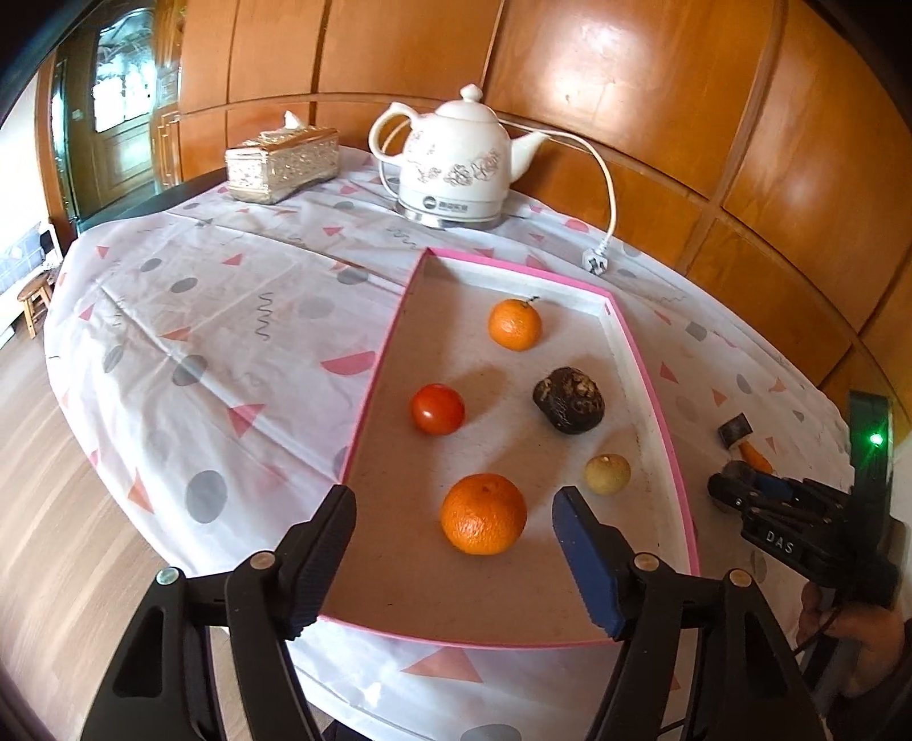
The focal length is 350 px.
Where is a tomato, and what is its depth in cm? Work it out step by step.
Pixel: (438, 410)
Opposite edges: (411, 409), (464, 409)
Size in pixels = 464 - 411 = 53 px
Real size ≈ 2.9 cm
Depth = focal length × real size / size in pixels = 350 × 2.9 / 53 = 19.2 cm
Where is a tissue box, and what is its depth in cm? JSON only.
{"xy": [277, 163], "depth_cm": 37.4}
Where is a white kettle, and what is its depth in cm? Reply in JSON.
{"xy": [460, 163], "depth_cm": 34.3}
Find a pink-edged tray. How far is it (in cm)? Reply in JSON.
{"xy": [403, 582], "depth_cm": 14.3}
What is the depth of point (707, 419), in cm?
27.0
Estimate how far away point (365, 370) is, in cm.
22.8
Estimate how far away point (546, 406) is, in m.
0.215
